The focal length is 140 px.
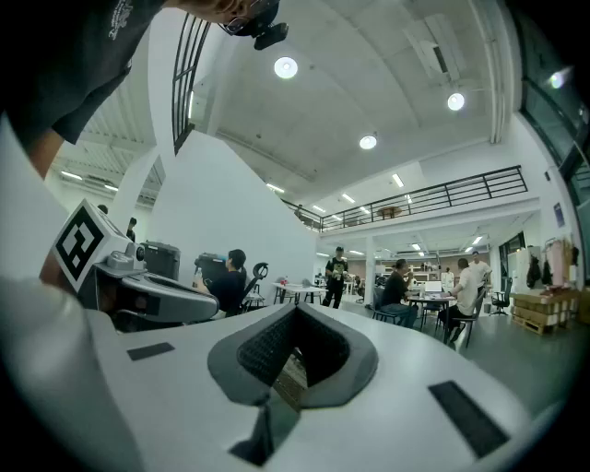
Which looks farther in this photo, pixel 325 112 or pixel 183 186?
pixel 325 112

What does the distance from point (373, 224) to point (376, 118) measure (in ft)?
11.35

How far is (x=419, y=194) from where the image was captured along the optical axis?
141.23 inches

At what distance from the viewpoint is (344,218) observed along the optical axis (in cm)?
551.2

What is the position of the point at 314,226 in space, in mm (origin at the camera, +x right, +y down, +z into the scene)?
(810, -409, 6368)

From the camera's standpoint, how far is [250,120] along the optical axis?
4096 mm

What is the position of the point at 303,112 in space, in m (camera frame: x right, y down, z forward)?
(0.215, -4.030, 3.704)

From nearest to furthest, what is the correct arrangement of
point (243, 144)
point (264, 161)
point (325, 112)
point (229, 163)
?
point (229, 163), point (325, 112), point (243, 144), point (264, 161)

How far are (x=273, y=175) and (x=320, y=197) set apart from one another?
8.699ft

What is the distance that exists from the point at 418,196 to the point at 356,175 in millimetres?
2471

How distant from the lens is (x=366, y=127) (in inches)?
146.58

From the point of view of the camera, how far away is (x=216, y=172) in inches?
97.40

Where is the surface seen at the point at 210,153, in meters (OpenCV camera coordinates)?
(-1.814, -1.717, 2.420)

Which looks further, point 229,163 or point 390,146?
point 390,146

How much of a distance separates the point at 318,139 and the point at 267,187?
319.5 cm

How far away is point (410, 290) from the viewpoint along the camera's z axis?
5.437 feet

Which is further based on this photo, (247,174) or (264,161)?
(264,161)

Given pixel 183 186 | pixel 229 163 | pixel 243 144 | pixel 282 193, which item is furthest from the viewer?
pixel 282 193

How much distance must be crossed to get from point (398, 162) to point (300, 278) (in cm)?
492.2

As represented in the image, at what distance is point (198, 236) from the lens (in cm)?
216.0

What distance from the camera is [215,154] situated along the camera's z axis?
2.48m

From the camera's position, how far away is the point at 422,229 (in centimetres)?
297.8

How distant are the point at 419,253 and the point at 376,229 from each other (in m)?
2.95
